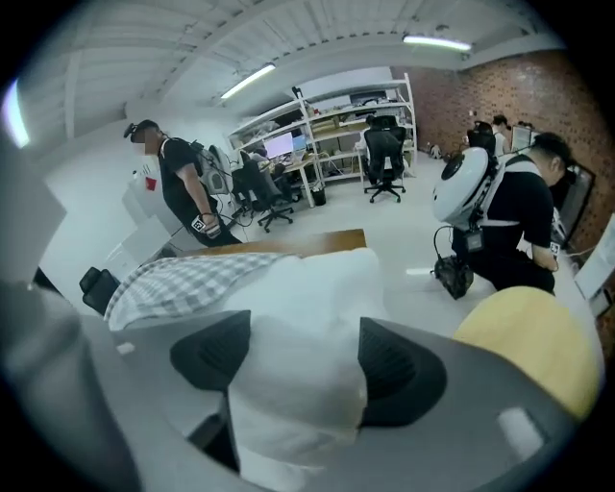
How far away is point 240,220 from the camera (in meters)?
2.064

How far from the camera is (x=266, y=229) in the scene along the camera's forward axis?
5.564 ft

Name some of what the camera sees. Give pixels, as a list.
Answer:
- checked case (184, 275)
- white pillow (307, 298)

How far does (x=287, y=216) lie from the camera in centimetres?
181.0

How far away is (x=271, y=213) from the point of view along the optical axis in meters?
1.827

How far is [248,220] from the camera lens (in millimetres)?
2003

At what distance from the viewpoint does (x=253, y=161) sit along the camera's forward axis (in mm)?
1427
